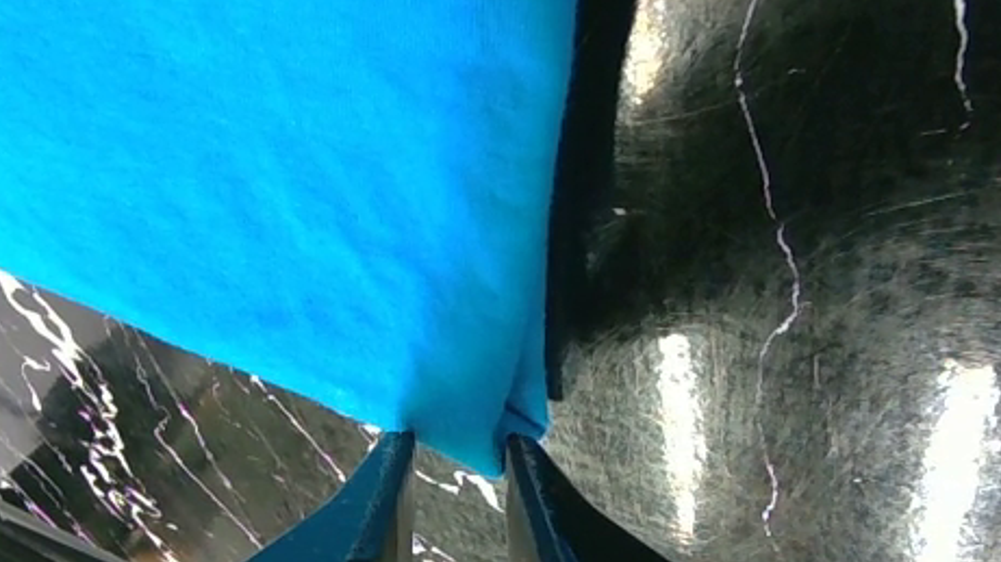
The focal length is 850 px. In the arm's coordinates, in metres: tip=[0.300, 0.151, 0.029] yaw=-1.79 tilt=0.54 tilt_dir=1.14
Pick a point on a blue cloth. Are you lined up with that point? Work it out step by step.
Blue cloth: at (220, 72)
Where the gripper would land: (473, 425)
Gap right in the picture: about -0.046 m
Gap up in the picture: about 0.055 m
Picture right, in the arm's axes = (cos(yaw), sin(yaw)) = (cos(-1.79), sin(-1.79)) = (-0.217, -0.976)
Picture up, in the arm's axes = (-sin(yaw), cos(yaw)) = (0.976, -0.217)
Move = gap right * picture right + gap up * picture up = -0.046 * (-0.217, -0.976) + 0.055 * (0.976, -0.217) = (0.064, 0.033) m
Goal = tip + move = (0.300, 0.151) + (0.064, 0.033) = (0.364, 0.184) m
Length of the move = sqrt(0.064^2 + 0.033^2) = 0.072 m
Lined up (within 0.02 m)? 0.072 >= 0.02, so no
